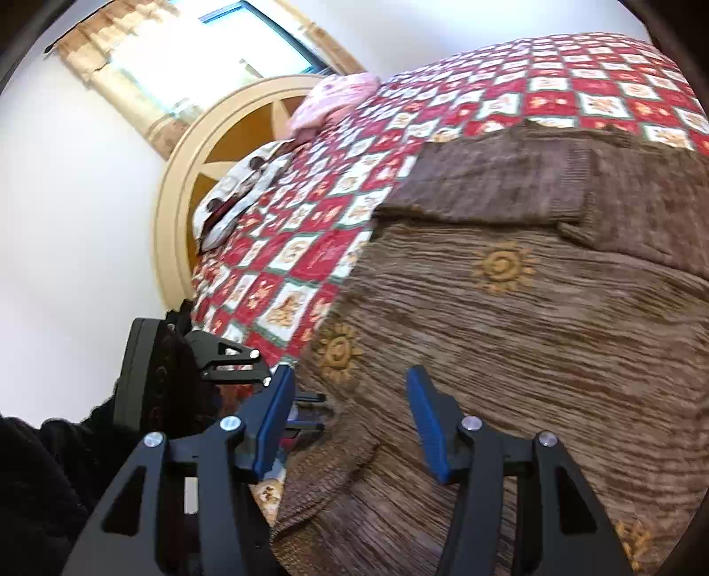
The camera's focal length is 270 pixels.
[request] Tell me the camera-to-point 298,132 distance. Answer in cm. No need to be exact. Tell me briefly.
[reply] The camera is 117 centimetres from point 298,132.
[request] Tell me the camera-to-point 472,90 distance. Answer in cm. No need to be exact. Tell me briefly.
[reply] The camera is 42 centimetres from point 472,90.
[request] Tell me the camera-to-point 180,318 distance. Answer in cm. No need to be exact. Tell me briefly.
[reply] The camera is 106 centimetres from point 180,318.
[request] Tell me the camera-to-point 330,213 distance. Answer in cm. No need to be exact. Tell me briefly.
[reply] The camera is 46 centimetres from point 330,213.
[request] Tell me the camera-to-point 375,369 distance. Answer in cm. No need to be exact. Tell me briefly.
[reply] The camera is 22 centimetres from point 375,369.
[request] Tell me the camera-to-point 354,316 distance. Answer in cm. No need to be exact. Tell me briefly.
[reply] The camera is 26 centimetres from point 354,316.
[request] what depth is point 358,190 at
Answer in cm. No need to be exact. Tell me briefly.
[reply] I'd say 45 centimetres.
